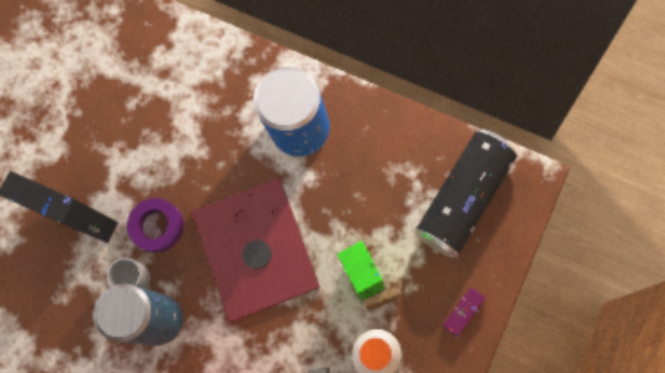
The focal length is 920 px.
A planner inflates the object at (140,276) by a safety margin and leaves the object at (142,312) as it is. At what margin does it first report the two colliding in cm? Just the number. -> 0.9
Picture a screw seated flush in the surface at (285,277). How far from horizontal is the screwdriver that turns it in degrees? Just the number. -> 90
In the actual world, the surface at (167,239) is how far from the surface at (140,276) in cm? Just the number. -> 5.0
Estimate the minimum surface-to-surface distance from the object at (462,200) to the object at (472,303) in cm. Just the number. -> 3.5
